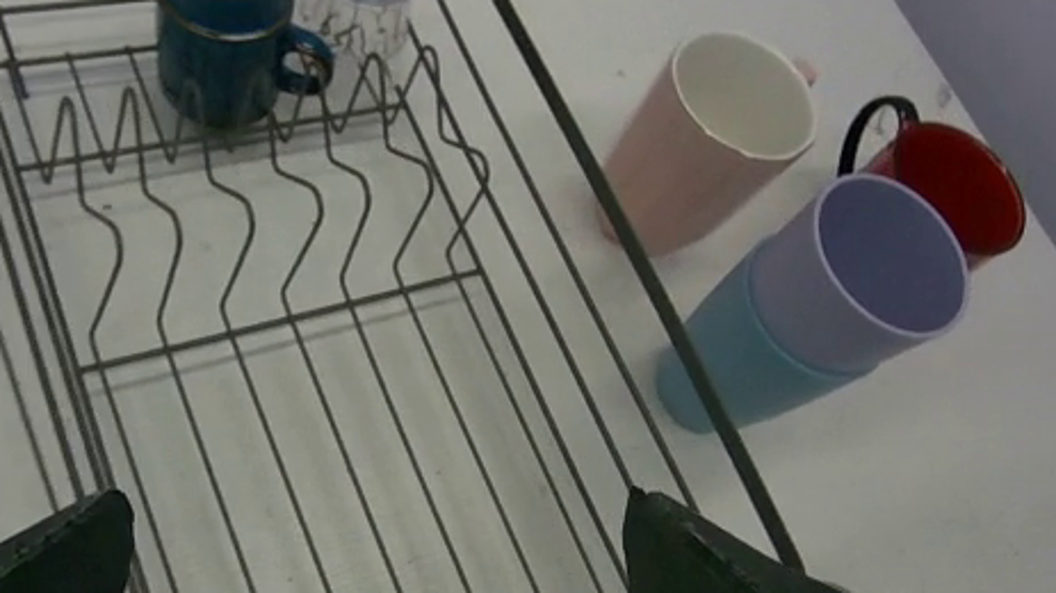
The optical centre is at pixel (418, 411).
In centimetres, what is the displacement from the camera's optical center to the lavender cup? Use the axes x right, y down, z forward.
(21.1, -6.6, 41.1)
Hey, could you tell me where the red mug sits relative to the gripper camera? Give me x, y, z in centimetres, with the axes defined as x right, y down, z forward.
(32.3, -14.3, 53.6)
